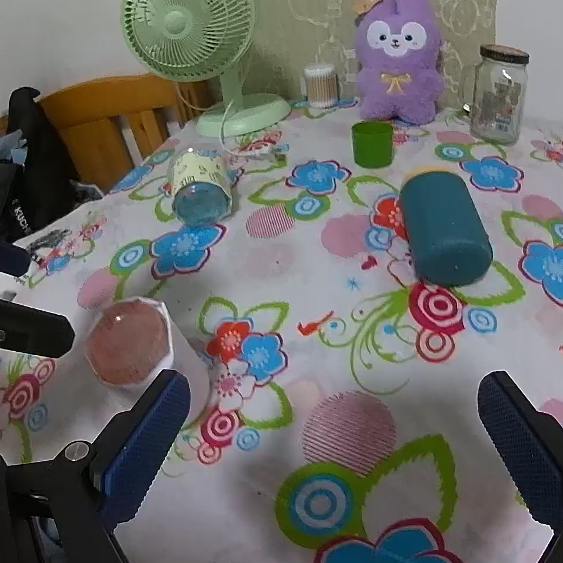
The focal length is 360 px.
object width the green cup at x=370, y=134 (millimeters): 48
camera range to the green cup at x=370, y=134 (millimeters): 437
